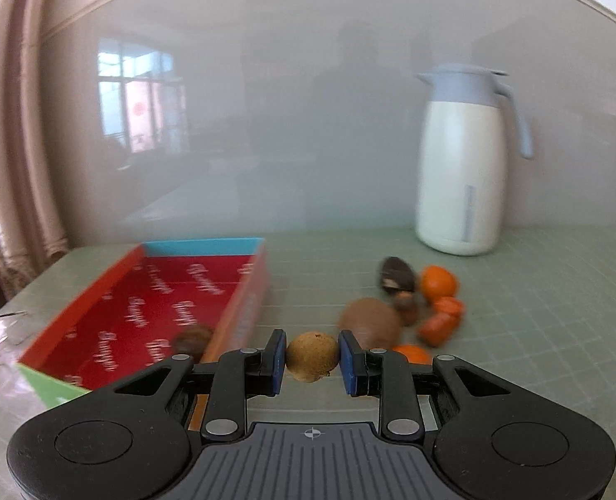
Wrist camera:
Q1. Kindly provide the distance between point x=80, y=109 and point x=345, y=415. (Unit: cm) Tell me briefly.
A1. I'd say 74.3 cm.

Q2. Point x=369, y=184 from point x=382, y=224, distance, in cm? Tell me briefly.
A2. Around 7.6 cm, point to point.

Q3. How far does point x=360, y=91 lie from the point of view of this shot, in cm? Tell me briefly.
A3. That's 46.2 cm.

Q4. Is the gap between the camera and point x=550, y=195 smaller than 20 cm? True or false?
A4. false

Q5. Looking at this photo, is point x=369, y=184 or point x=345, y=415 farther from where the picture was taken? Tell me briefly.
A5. Point x=369, y=184 sits farther back.

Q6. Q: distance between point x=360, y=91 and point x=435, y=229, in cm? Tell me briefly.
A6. The distance is about 25.6 cm.

